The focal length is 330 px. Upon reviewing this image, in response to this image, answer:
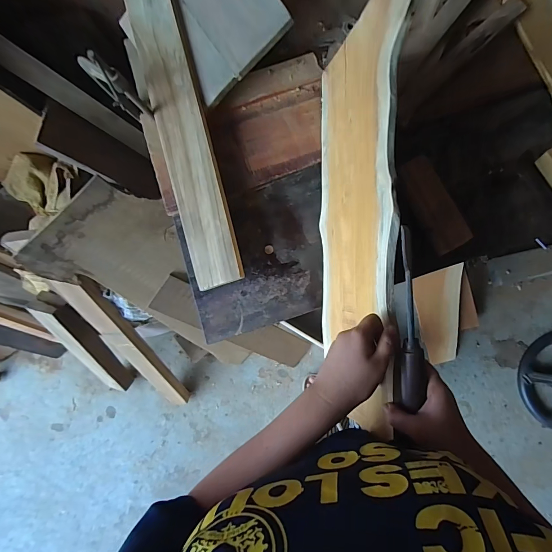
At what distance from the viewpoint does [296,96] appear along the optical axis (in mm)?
701

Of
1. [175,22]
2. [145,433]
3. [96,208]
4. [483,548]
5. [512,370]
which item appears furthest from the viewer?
[145,433]

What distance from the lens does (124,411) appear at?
1460mm

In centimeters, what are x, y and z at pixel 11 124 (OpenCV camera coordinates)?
(-66.5, -38.0, 97.9)

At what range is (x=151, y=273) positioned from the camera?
1030 mm

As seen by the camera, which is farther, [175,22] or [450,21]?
[175,22]

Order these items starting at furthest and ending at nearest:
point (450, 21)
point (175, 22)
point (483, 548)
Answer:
point (175, 22), point (450, 21), point (483, 548)

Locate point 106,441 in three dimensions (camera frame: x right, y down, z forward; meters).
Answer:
(-0.695, 0.700, 1.444)

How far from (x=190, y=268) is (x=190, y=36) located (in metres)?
0.444

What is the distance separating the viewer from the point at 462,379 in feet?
4.062

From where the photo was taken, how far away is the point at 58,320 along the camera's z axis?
40.67 inches

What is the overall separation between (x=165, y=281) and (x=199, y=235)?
451mm

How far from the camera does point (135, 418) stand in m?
1.445

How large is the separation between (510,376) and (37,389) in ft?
6.658

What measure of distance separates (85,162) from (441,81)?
95.3cm

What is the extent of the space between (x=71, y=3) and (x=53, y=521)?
71.13 inches

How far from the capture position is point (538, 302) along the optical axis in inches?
48.23

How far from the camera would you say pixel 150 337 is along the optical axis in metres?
1.432

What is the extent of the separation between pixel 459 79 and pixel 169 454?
1.573m

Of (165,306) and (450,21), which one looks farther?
(165,306)

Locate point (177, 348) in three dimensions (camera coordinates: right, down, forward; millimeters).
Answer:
(-420, 325, 1508)

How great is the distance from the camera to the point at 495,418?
119.1cm

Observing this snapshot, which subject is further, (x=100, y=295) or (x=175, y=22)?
(x=100, y=295)
